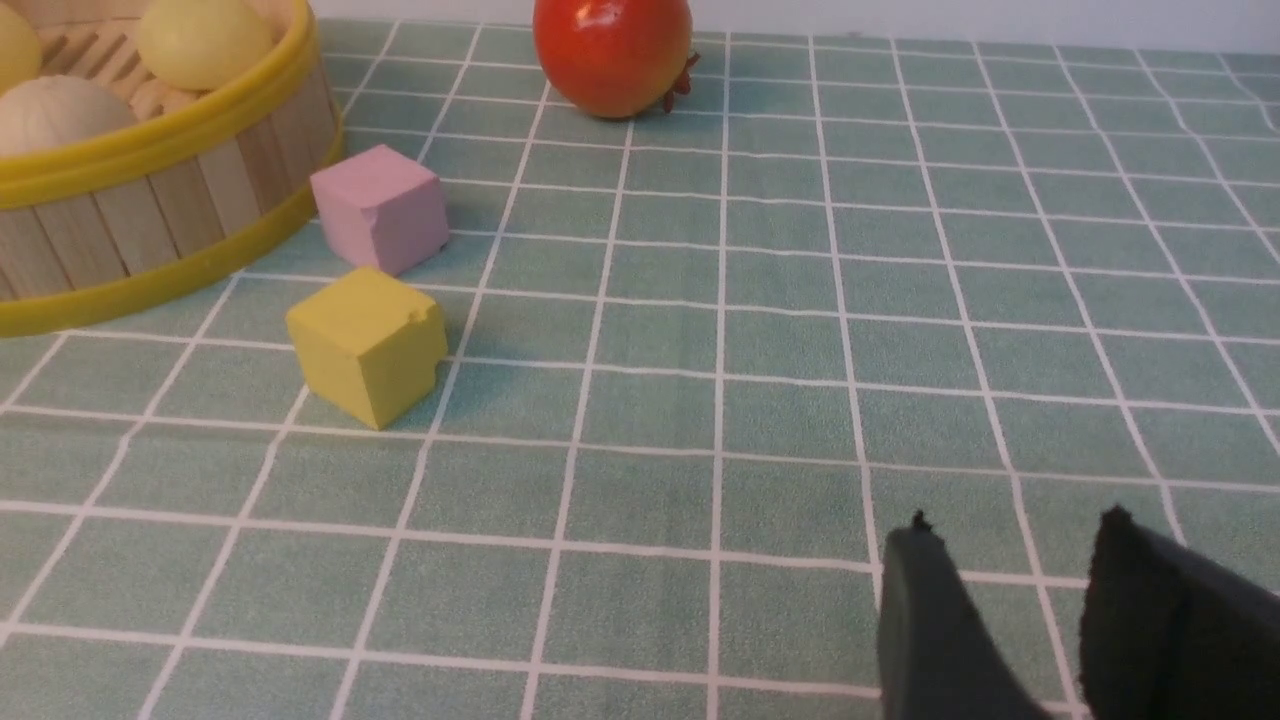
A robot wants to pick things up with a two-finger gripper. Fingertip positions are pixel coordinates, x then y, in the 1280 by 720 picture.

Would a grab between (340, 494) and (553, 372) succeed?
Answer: No

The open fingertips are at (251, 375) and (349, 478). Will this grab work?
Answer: No

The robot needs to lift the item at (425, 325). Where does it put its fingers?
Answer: [[307, 448], [463, 310]]

